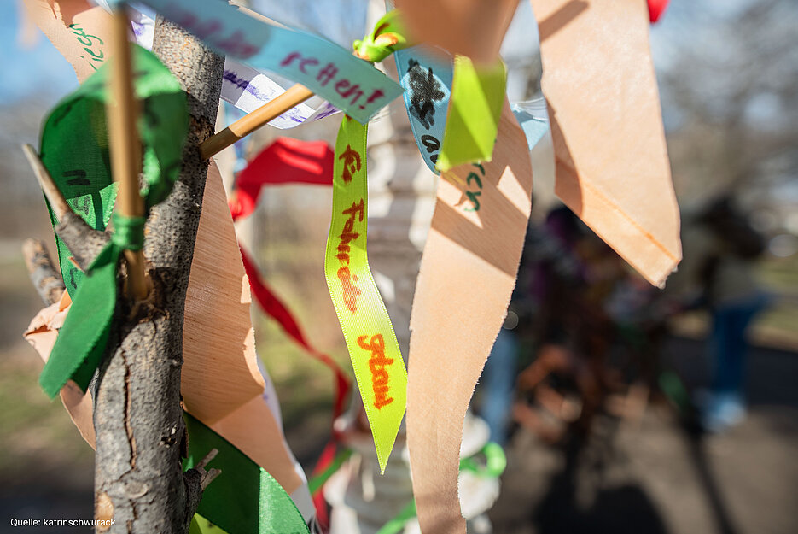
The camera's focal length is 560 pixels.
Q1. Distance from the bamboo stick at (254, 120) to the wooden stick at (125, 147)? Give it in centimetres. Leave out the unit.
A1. 7.7

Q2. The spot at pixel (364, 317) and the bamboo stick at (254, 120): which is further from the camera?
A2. spot at pixel (364, 317)

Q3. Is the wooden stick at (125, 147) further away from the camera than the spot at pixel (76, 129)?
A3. nope

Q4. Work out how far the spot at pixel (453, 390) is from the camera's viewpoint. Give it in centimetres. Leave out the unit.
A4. 30.6

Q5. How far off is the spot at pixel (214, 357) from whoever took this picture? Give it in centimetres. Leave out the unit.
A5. 34.8

